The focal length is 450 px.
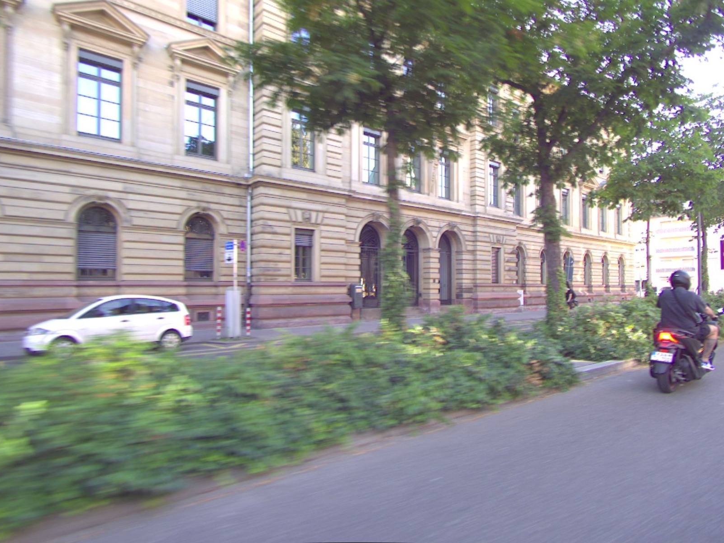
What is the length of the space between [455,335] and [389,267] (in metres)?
1.51

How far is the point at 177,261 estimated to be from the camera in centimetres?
1640

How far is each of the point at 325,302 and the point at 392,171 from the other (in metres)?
12.7

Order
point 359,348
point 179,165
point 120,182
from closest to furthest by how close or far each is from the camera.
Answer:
point 359,348 → point 120,182 → point 179,165

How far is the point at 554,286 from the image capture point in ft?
36.7

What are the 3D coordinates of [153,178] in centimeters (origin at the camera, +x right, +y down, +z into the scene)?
(-745, -321, 1591)

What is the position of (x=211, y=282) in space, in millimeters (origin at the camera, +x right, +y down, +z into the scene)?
(-5924, 411, 17493)

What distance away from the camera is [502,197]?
28.4m

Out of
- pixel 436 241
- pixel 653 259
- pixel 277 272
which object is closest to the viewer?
pixel 277 272

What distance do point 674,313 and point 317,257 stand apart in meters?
14.4

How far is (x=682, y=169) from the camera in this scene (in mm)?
14489

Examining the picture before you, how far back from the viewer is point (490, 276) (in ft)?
91.7

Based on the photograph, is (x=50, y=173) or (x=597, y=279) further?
(x=597, y=279)

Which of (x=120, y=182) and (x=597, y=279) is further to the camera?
(x=597, y=279)

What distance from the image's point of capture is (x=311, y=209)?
62.4 ft

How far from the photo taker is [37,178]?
45.1 ft

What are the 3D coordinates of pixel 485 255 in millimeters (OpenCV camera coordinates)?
(7489, -929, 26935)

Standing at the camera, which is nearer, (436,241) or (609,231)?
(436,241)

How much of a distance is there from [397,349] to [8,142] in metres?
13.9

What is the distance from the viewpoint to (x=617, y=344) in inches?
346

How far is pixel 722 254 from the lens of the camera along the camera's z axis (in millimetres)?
19885

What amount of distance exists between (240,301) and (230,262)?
155 centimetres

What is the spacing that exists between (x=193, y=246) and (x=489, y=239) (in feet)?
57.5
